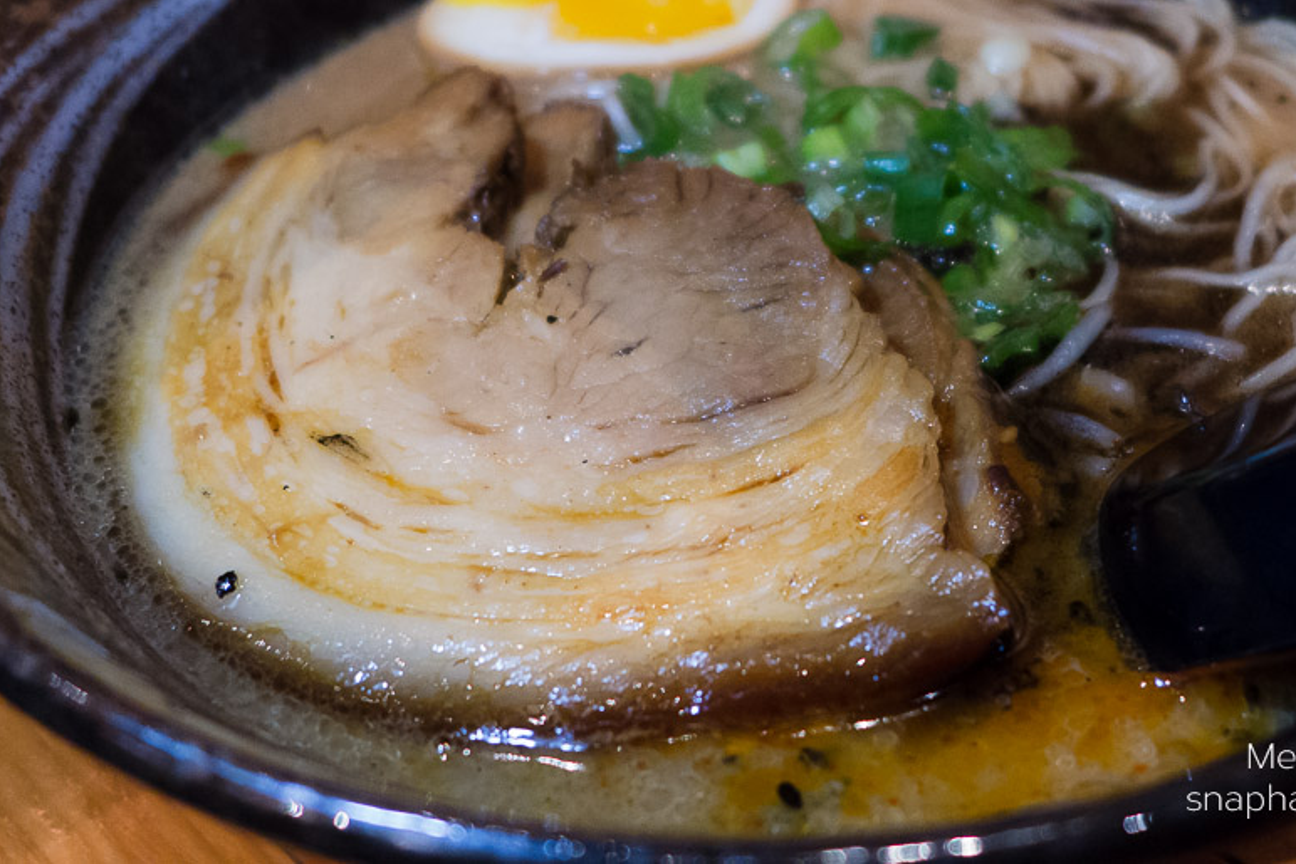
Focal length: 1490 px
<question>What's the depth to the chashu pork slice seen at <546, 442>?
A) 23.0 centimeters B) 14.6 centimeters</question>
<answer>B)</answer>
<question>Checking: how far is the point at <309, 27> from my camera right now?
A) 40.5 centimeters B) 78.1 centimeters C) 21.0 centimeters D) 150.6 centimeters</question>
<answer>C)</answer>
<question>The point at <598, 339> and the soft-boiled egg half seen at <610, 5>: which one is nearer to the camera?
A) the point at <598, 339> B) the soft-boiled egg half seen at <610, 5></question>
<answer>A)</answer>
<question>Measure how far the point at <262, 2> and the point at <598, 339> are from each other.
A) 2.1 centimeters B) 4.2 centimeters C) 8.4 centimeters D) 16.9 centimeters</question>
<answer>C)</answer>
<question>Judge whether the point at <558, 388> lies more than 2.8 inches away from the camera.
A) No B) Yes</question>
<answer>B)</answer>
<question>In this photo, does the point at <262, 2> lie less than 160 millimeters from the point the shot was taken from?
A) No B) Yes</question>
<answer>A)</answer>
